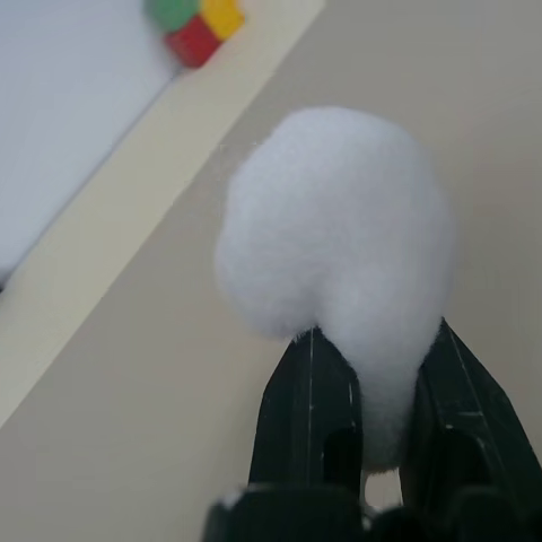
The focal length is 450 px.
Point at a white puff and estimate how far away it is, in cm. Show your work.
Position in the image: (337, 237)
Endpoints: (216, 248), (441, 313)
Size in pixels = √((441 − 216)² + (313 − 248)²) = 234 px
True size ≈ 3.9 cm
Depth = focal length × true size / size in pixels = 450 × 3.9 / 234 = 7.5 cm
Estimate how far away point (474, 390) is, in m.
0.07
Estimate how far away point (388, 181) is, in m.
0.07
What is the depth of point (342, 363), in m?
0.07
